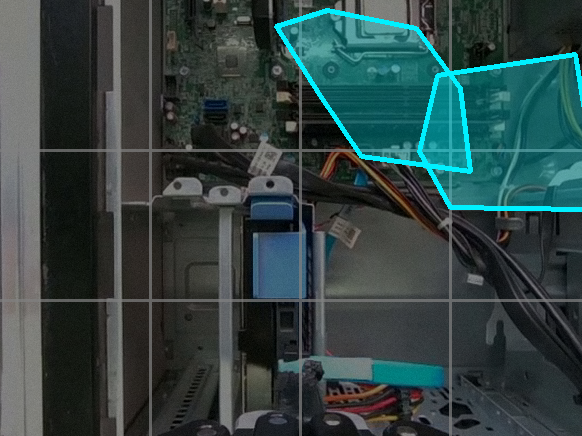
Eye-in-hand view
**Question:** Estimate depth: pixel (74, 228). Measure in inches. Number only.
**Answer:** 5.8

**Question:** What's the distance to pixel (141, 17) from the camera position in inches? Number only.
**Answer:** 10.2

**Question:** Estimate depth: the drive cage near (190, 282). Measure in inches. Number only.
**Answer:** 12.6

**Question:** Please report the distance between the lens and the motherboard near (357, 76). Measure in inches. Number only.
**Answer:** 12.3

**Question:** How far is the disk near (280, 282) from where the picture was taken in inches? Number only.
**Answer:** 6.7

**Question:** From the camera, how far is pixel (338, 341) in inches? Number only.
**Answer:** 12.9

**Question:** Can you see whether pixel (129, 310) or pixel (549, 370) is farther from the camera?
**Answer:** pixel (549, 370)

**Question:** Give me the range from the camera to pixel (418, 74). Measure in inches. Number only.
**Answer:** 12.4

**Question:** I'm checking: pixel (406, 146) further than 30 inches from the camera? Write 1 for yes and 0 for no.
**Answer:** 0

